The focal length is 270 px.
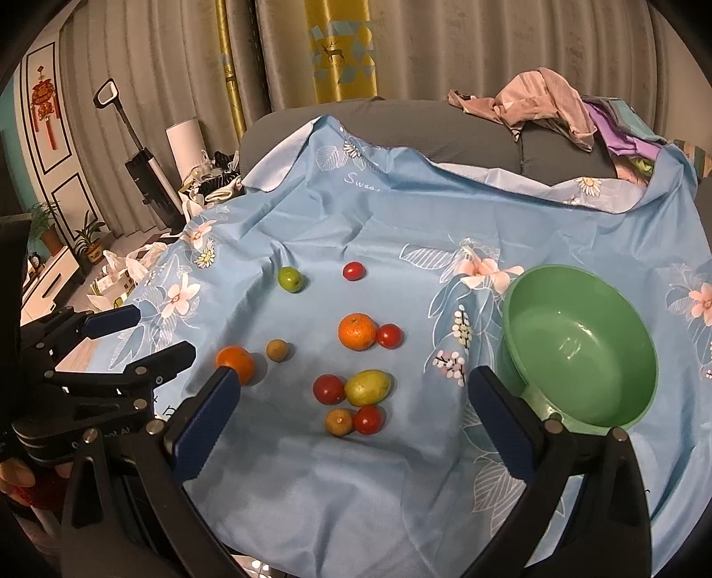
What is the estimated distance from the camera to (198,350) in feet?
1.03

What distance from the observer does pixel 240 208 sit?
0.59 meters

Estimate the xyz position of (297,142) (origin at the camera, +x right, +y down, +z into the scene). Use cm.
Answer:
(-14.9, -37.0, 59.7)

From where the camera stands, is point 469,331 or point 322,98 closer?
point 469,331

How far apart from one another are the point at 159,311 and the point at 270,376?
0.859 ft

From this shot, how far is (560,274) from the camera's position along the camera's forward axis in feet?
0.85

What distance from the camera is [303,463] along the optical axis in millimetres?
210

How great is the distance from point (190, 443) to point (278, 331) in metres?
0.28

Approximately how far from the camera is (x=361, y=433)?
0.22m

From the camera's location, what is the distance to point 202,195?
66.1 centimetres

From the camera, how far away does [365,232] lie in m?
0.45

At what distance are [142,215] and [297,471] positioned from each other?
2.17 metres

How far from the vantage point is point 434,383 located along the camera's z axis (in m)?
0.24

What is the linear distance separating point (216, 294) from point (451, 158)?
54.8 centimetres

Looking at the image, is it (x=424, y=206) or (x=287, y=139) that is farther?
(x=287, y=139)

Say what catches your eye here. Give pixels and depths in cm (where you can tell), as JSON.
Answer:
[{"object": "green bowl", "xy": [632, 320]}, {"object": "yellow-green fruit", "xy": [368, 388], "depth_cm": 23.7}]

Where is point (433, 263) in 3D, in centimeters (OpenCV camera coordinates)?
(10.5, -3.8, 36.6)

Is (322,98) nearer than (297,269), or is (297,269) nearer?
(297,269)
